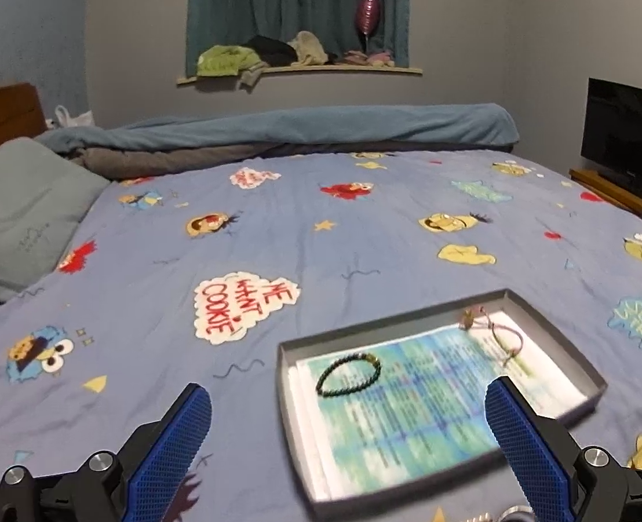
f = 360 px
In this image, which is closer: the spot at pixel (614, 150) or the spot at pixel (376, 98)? the spot at pixel (614, 150)
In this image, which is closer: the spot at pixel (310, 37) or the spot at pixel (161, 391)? the spot at pixel (161, 391)
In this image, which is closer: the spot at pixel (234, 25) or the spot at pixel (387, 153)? the spot at pixel (387, 153)
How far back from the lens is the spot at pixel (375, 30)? 2.37m
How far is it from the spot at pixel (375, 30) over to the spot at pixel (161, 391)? 2.88m
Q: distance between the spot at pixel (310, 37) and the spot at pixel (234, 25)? 0.59m
